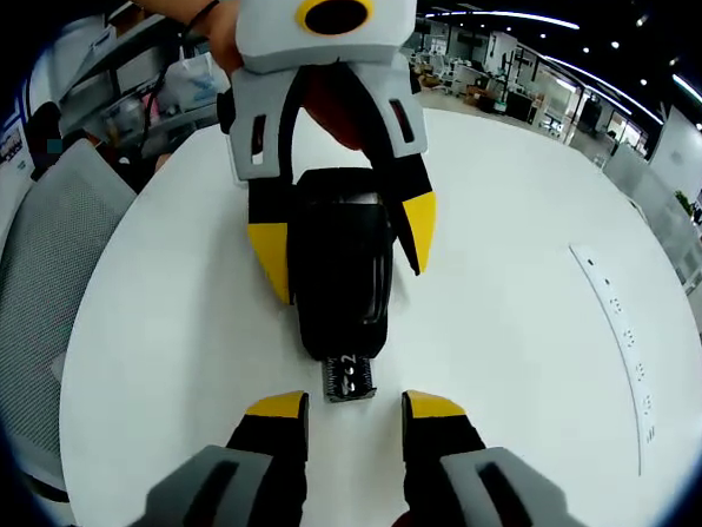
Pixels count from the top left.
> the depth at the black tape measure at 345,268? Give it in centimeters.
About 9.6 cm
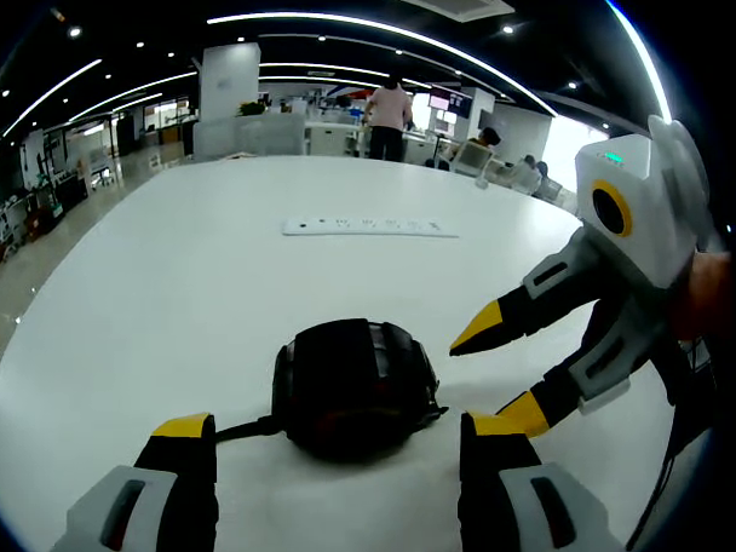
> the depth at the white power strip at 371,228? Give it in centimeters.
About 40.4 cm
